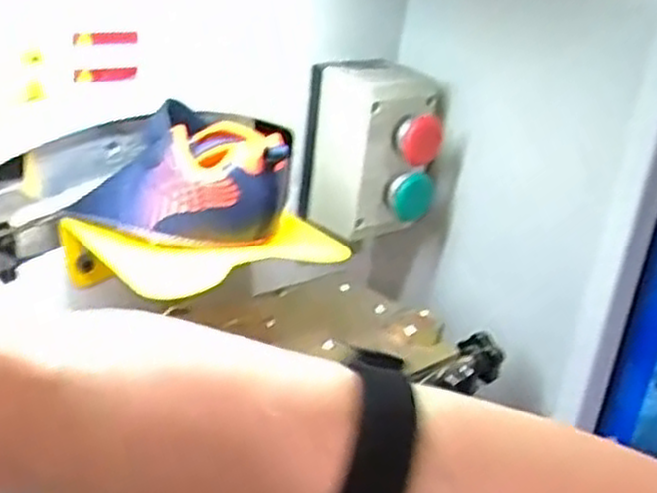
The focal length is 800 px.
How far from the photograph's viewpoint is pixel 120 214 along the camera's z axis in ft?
1.606

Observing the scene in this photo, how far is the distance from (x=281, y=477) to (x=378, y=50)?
517 millimetres

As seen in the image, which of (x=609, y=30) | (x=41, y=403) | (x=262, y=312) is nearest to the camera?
(x=41, y=403)

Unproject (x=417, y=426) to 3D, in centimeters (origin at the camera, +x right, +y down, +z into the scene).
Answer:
(2.6, 5.3, 23.6)

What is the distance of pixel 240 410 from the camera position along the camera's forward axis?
0.219 m

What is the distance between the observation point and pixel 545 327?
591 mm

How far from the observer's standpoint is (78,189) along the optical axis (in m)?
0.536

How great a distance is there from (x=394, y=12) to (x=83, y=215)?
0.318m

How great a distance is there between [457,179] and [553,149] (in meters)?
0.098

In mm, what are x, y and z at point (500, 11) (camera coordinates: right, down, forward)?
(127, -174, 591)

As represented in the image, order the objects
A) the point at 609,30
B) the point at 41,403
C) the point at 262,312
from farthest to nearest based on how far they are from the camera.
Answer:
the point at 262,312 → the point at 609,30 → the point at 41,403

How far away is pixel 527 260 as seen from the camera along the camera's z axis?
60.1cm

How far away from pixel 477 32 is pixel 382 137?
11.3 cm

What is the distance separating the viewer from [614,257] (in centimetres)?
52.4

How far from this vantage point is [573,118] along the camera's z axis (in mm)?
547

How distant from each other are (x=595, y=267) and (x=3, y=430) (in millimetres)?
423

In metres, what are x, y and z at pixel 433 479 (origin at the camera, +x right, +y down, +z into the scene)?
(0.030, 0.067, 0.229)

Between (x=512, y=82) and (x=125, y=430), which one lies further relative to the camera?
(x=512, y=82)

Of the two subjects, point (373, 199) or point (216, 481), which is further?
point (373, 199)

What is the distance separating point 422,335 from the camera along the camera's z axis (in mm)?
561

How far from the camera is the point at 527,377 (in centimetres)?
62.0

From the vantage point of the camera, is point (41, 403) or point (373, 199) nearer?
point (41, 403)

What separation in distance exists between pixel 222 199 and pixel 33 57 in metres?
0.142
